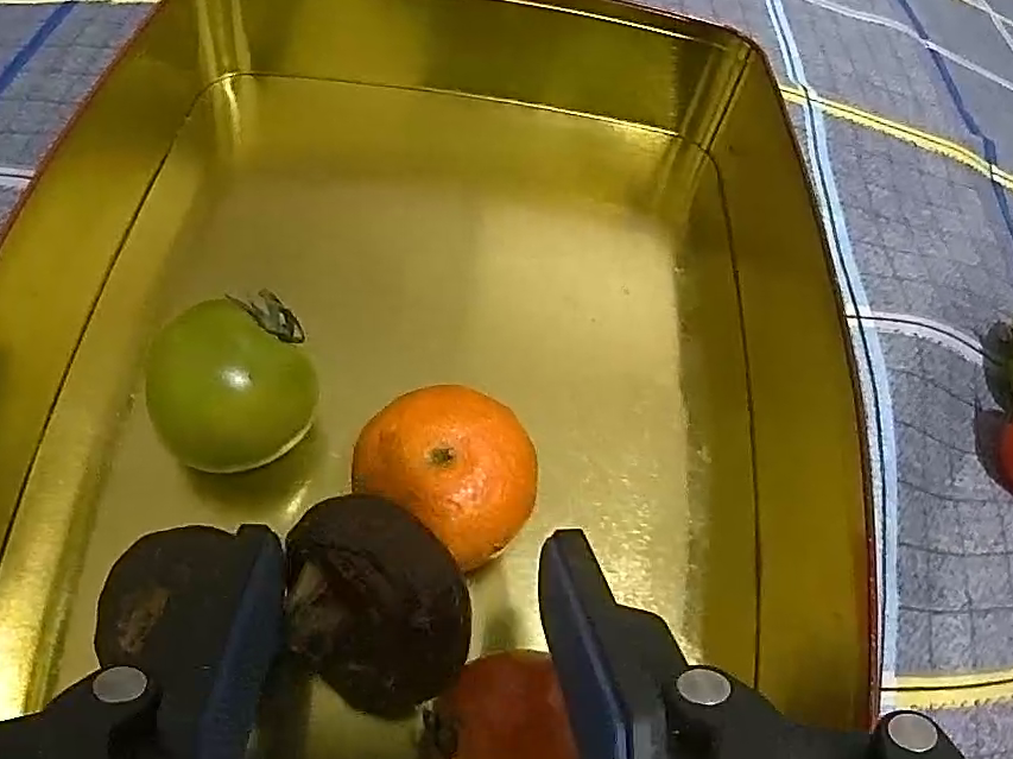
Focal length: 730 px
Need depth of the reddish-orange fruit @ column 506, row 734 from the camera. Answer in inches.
Around 4.4 in

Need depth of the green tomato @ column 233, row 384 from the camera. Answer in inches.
Around 5.6 in

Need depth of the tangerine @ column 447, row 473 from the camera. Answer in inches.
Around 5.3 in

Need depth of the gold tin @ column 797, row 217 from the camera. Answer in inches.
Around 6.2 in

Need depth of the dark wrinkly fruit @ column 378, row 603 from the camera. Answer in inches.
Around 4.6 in

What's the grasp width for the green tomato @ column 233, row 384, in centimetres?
Around 3.6 cm

